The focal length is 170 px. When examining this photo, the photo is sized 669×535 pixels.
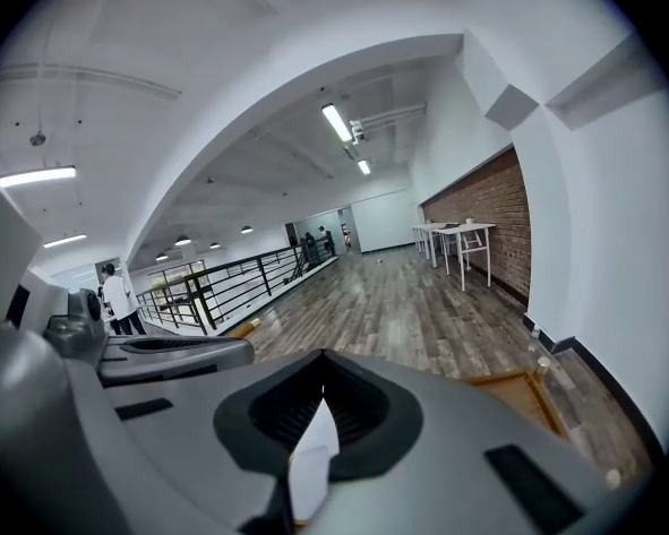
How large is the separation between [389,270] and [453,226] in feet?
5.22

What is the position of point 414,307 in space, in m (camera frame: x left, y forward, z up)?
(-0.933, 1.873, -0.456)

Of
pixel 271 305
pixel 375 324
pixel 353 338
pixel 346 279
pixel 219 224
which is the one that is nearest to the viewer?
pixel 353 338

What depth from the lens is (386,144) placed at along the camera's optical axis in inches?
150.93

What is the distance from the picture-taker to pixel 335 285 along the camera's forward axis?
352.6cm

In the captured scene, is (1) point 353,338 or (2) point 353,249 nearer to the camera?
(1) point 353,338

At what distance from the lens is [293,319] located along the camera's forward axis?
2.35 meters

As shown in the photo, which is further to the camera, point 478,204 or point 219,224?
point 219,224

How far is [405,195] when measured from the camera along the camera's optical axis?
4.97m

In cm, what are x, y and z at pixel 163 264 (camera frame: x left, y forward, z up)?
(575.2, 424.5, 12.9)

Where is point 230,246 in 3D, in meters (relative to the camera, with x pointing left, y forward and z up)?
(3.415, 5.046, 0.718)

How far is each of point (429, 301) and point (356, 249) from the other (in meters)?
3.84

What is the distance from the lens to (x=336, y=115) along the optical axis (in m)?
2.17

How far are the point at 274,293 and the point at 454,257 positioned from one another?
402.0 centimetres

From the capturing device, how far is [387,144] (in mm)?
3847

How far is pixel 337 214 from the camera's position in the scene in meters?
5.32

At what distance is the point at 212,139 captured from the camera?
1.12 meters

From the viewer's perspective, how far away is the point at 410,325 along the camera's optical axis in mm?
1568

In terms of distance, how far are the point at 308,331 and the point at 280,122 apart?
3.33 meters

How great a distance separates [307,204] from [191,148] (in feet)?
14.92

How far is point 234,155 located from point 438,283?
4.38 m

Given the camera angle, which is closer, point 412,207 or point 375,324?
point 375,324

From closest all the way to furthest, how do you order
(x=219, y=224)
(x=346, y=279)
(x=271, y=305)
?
(x=271, y=305)
(x=346, y=279)
(x=219, y=224)
